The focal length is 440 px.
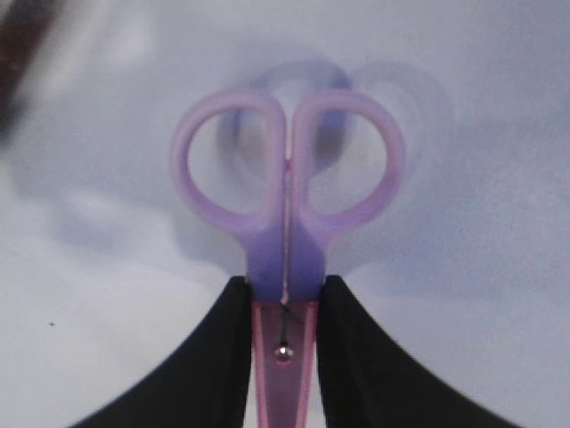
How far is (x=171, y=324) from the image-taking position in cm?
14.1

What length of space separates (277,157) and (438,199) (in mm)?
48

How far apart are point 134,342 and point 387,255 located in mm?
87

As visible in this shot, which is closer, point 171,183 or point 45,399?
point 171,183

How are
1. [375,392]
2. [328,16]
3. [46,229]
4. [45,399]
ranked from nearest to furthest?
1. [375,392]
2. [328,16]
3. [46,229]
4. [45,399]

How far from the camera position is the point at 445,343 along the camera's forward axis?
0.145 m

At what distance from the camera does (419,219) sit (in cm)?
12.4

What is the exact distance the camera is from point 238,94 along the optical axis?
10.6 centimetres

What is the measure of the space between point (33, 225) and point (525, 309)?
150 mm

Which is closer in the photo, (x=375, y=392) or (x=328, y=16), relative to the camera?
(x=375, y=392)

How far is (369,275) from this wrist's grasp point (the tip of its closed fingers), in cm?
2.9

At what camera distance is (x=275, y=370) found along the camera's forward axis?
4.69 inches

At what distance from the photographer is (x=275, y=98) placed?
0.107 m

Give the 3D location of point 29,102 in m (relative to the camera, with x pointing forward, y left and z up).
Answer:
(0.109, 0.063, 0.023)

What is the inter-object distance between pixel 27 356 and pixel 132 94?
3.97 inches

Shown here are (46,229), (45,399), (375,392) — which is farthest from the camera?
(45,399)

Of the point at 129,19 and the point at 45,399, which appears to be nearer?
the point at 129,19

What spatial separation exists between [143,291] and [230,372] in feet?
0.223

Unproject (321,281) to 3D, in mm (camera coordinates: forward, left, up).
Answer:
(109, -9, -21)

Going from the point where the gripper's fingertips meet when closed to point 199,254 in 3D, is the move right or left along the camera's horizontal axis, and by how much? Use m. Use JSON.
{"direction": "left", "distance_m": 0.025}

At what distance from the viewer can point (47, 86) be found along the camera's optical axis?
4.20 inches

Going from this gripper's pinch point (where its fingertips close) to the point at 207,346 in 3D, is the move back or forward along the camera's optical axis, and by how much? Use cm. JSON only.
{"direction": "back", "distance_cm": 3.9}

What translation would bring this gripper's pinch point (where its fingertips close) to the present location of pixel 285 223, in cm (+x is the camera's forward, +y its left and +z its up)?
(-1.3, -0.1, 1.9)

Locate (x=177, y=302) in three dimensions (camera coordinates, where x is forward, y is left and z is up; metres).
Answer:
(0.137, 0.034, -0.033)

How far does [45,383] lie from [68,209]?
0.073 meters

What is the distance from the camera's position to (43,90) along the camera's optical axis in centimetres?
10.7

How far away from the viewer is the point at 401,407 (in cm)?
6.3
